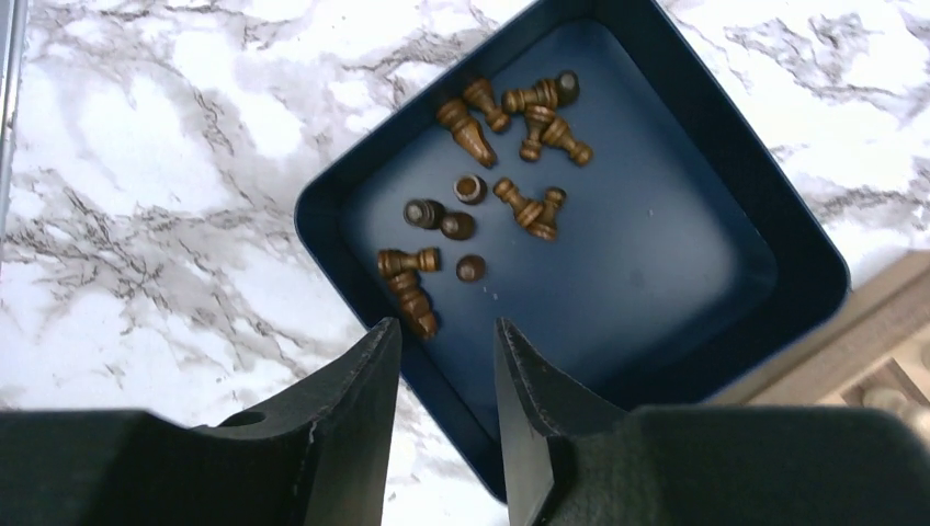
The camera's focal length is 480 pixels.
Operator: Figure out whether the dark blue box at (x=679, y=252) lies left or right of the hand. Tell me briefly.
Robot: The answer is right.
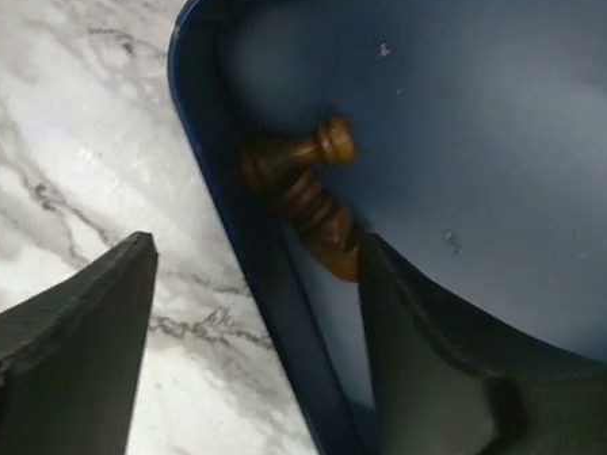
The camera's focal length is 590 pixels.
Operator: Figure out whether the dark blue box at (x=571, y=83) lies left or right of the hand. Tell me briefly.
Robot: The answer is right.
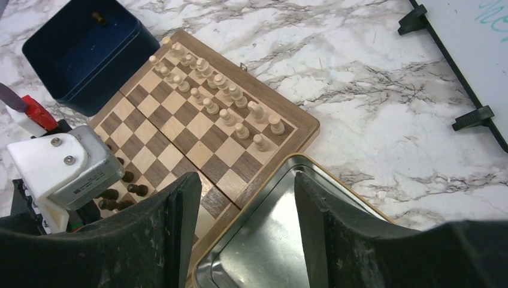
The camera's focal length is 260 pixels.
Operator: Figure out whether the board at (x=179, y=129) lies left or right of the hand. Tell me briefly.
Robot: The answer is left.
